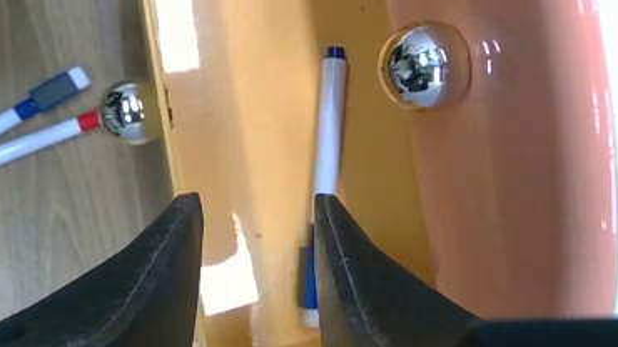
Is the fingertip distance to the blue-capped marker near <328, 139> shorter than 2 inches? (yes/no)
no

